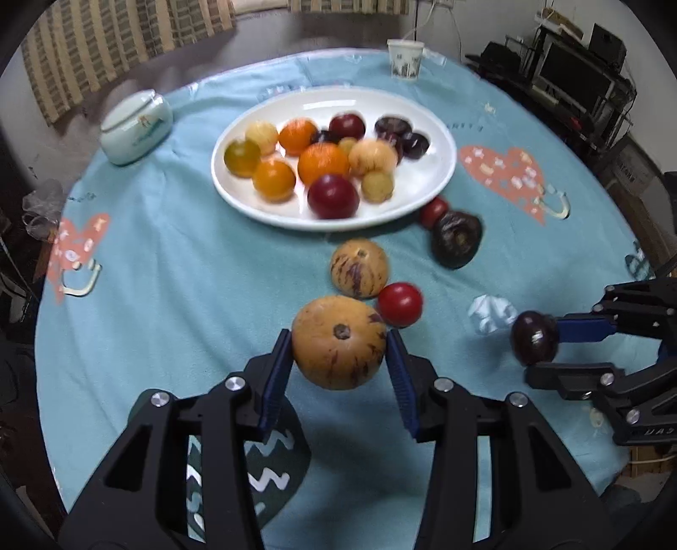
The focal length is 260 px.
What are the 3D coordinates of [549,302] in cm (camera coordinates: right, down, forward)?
(19.9, 3.2, 18.4)

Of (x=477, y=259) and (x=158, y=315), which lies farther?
(x=477, y=259)

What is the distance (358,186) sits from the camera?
0.759ft

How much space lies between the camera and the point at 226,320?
0.582ft

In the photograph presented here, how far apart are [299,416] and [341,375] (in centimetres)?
7.1

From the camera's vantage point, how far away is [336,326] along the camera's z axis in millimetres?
109

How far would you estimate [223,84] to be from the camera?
39.6 centimetres

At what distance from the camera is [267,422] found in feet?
0.22

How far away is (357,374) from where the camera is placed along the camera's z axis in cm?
10.3

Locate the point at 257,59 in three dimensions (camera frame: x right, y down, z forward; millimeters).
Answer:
(-319, -826, 742)

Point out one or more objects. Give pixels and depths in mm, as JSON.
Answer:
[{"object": "white plate", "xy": [440, 140], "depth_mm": 243}, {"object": "counter", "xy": [169, 271], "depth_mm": 195}, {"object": "striped melon", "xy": [339, 343], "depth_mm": 105}]

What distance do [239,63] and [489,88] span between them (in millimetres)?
895

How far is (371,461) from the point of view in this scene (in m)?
0.13

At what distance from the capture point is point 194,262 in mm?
201

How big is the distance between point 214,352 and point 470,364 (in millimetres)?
184

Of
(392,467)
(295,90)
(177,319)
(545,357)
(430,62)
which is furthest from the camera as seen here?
(430,62)

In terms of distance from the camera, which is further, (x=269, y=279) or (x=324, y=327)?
(x=269, y=279)

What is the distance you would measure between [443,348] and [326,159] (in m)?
0.17
